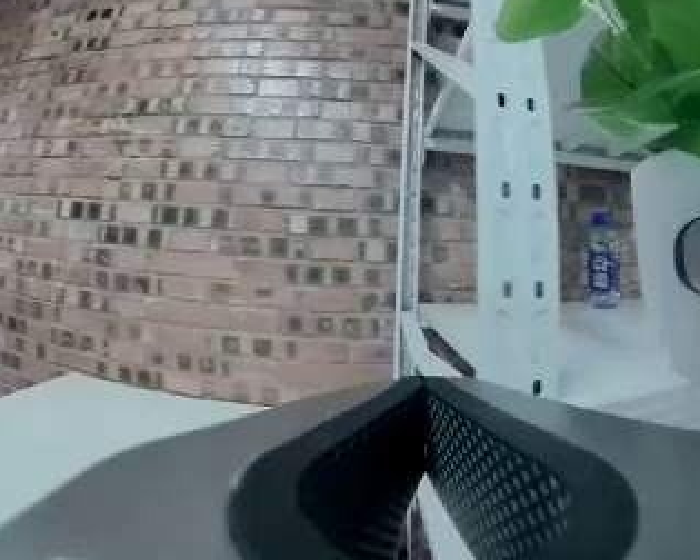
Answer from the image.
- What's the as-the-crow-flies distance from the brick wall located at (161, 167) to the surface at (245, 398) (centimeters)? It may not be in the frame, in which case answer 'null'.
- The 3D distance between the brick wall located at (161, 167) and the surface at (245, 398) comes to 62.4 centimetres.
- What's the distance from my viewpoint to the surface at (427, 394) (centimeters)?
- Relative to the camera, the surface at (427, 394) sits at a depth of 10.8 centimetres.
